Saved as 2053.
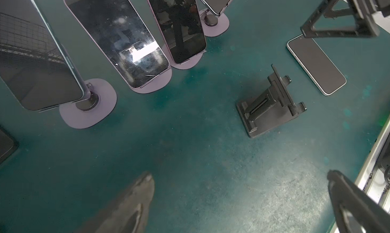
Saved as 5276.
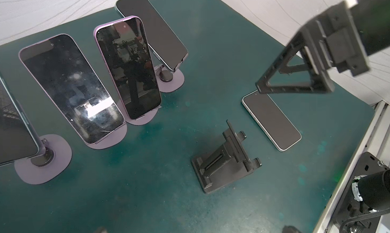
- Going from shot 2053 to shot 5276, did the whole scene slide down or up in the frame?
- down
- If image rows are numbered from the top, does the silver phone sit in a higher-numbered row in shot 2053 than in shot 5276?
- no
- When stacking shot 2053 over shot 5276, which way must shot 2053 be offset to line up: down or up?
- down
